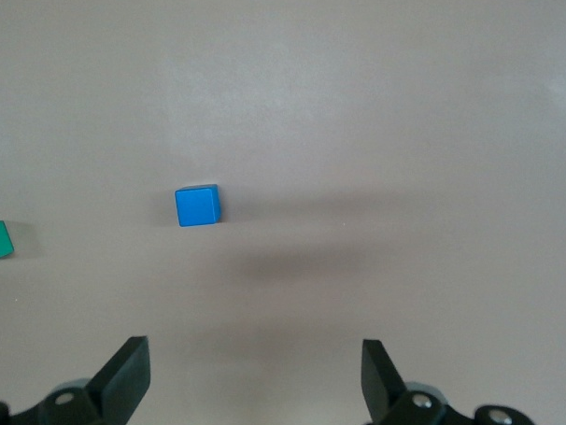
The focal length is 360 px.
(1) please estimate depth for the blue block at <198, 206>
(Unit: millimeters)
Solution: 483 mm
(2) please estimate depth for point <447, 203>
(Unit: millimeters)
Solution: 537 mm
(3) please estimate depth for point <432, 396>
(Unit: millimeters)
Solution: 105 mm
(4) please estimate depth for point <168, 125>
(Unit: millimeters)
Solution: 509 mm
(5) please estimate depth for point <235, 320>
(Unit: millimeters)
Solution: 566 mm
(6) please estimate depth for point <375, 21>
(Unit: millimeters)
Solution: 488 mm
